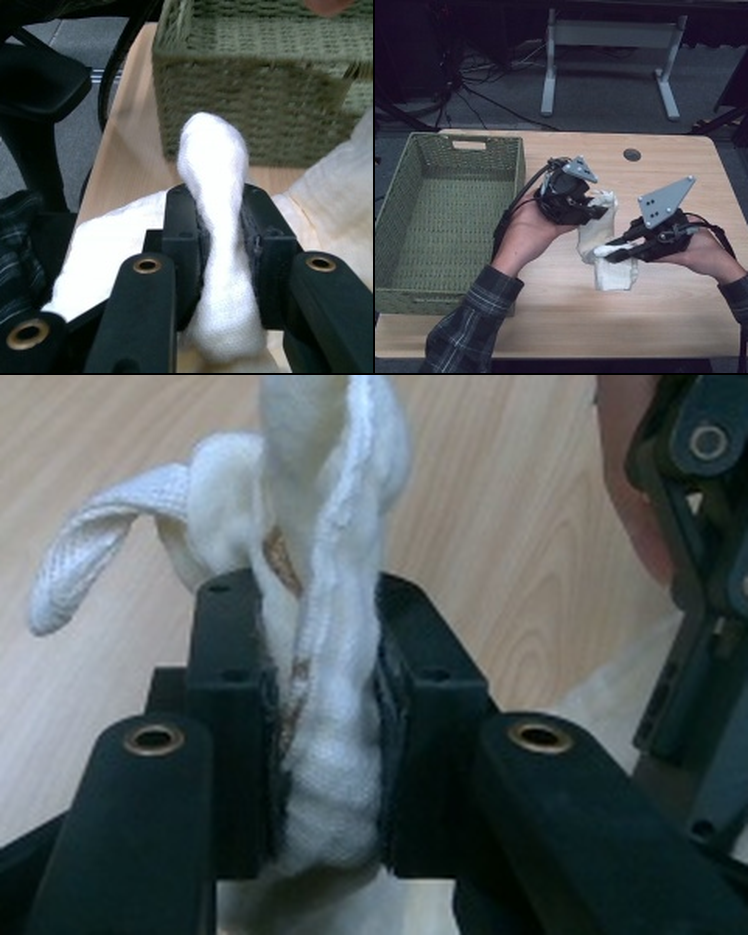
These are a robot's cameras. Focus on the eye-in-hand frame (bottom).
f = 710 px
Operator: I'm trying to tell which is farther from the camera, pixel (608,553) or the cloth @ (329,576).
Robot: Pixel (608,553).
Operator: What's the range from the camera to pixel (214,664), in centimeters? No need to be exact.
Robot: 8 centimeters.
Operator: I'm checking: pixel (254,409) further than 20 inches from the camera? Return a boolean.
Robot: False
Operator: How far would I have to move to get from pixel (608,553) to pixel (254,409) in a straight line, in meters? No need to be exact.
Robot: 0.20 meters.
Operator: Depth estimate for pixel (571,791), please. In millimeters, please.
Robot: 70 millimeters.
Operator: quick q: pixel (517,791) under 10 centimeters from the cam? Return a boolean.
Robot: True
